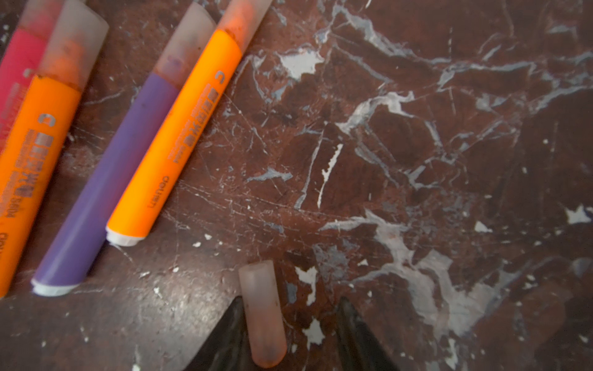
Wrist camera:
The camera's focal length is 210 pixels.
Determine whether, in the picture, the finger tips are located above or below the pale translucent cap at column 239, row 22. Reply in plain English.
The finger tips appear below the pale translucent cap at column 239, row 22 in the picture.
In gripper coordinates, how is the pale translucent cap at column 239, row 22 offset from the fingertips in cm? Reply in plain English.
Reaching the pale translucent cap at column 239, row 22 means the fingers travel 2.1 centimetres left, 10.8 centimetres up and 5.8 centimetres forward.
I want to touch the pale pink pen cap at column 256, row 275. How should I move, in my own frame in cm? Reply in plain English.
The arm brings its fingertips to the pale pink pen cap at column 256, row 275 by translating the gripper 1.3 centimetres left, 1.4 centimetres up and 0.4 centimetres forward.
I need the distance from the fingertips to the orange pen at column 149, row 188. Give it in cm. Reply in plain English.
From the end effector fingertips to the orange pen at column 149, row 188 it is 7.7 centimetres.
